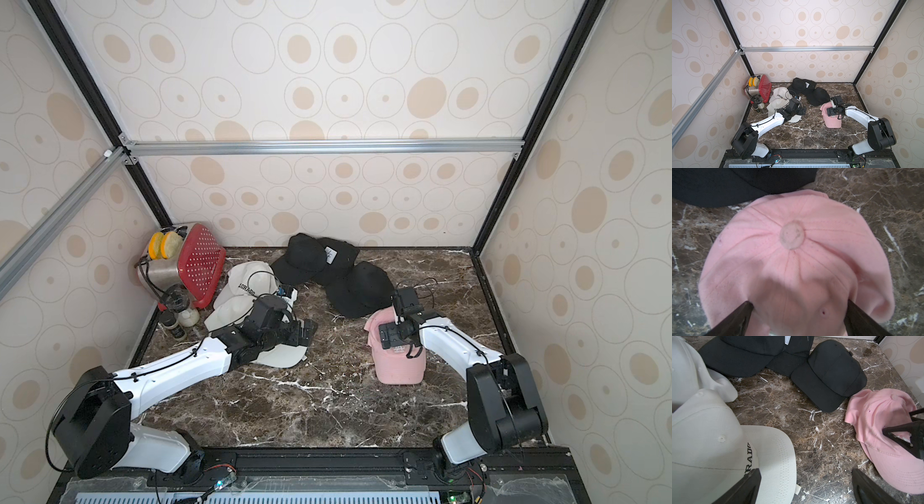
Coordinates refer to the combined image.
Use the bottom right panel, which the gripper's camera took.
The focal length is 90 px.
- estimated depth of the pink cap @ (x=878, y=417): 24.1 cm.
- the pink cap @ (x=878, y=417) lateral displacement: 18.9 cm right.
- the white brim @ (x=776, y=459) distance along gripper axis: 7.9 cm.
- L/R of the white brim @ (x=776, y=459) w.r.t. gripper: Left.
